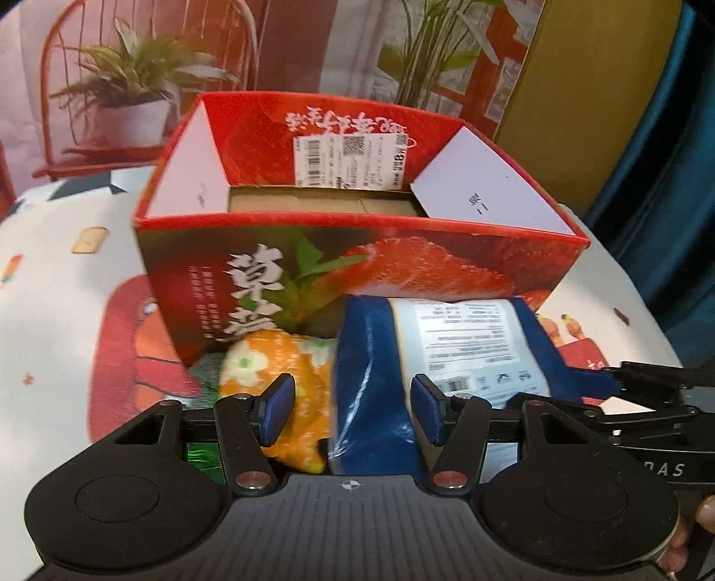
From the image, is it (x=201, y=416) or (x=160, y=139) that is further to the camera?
(x=160, y=139)

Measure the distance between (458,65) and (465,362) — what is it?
578 millimetres

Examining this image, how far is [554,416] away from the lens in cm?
8.1

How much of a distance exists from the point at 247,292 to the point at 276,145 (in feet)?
0.722

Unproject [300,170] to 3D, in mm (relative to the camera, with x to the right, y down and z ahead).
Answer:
(-57, -147, 352)

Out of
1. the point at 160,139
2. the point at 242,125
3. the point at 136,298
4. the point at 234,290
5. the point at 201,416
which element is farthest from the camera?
the point at 160,139

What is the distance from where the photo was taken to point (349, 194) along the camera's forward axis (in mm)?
388

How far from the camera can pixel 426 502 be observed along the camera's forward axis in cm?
5.4

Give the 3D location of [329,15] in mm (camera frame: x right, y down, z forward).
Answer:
(-35, -450, 381)

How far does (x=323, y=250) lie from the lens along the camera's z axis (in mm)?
163

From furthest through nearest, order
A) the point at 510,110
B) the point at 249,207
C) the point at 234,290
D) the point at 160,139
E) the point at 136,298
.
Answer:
the point at 510,110 → the point at 160,139 → the point at 249,207 → the point at 136,298 → the point at 234,290

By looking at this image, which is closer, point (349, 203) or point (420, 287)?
point (420, 287)

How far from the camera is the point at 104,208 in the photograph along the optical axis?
31.2cm

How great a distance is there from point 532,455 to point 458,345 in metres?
0.116

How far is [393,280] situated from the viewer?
193 mm

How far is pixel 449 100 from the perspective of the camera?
53.8 centimetres

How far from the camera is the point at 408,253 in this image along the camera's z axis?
0.583ft

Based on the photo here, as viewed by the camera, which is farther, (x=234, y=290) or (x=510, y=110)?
(x=510, y=110)

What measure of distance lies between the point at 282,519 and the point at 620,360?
43.4 cm

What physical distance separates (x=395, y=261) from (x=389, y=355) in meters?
0.051

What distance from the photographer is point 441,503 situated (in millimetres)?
53

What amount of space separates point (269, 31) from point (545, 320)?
561 mm

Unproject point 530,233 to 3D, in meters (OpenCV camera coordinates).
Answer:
(0.113, -0.043, 0.187)
